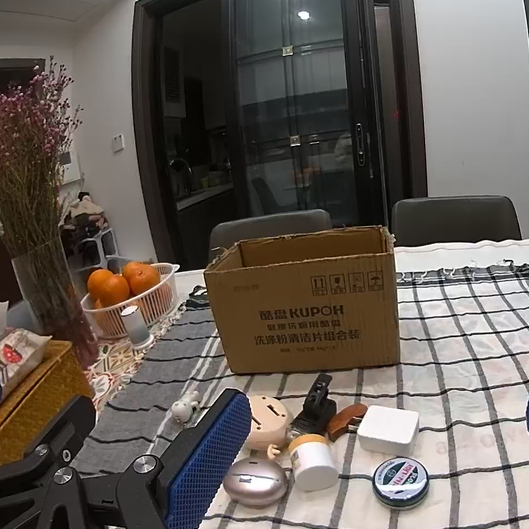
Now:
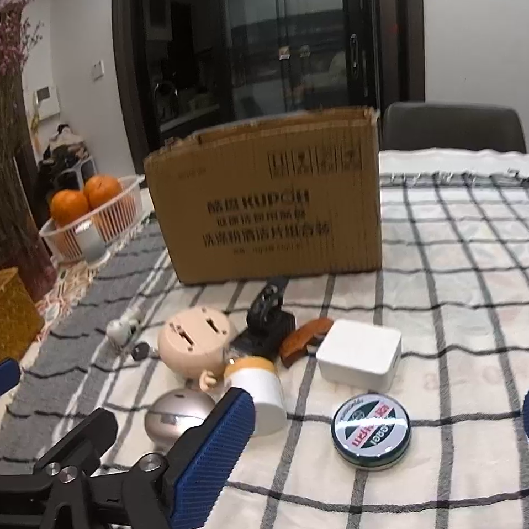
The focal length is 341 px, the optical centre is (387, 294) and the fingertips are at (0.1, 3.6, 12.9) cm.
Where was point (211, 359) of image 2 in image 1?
[276, 436]
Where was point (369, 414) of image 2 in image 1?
[399, 471]
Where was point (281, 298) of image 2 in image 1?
[327, 390]
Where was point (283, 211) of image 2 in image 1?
[322, 320]
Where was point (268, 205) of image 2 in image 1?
[310, 315]
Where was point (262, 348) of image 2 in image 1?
[316, 428]
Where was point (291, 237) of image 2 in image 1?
[328, 341]
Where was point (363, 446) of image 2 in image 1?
[396, 492]
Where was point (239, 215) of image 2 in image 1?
[286, 322]
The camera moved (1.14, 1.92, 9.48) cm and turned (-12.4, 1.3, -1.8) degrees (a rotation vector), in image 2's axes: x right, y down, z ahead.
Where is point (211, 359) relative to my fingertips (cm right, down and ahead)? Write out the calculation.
In image 1: (276, 436)
Lens distortion: too large to triangulate
Depth by eye ≈ 22.6 cm
Right of the camera ≈ -13.0 cm
Down from the camera ≈ 4.9 cm
Offset = (right, down, depth) − fingertips = (-13.0, 4.9, 22.6) − (0.1, 3.6, 12.9) = (-13.1, 1.3, 9.7) cm
Between the fingers? no
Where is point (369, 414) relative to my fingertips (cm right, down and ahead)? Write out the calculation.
In image 1: (399, 471)
Lens distortion: too large to triangulate
Depth by eye ≈ 20.0 cm
Right of the camera ≈ -1.1 cm
Down from the camera ≈ 7.4 cm
Offset = (right, down, depth) − fingertips = (-1.1, 7.4, 20.0) − (0.1, 3.6, 12.9) = (-1.2, 3.8, 7.1) cm
Between the fingers? no
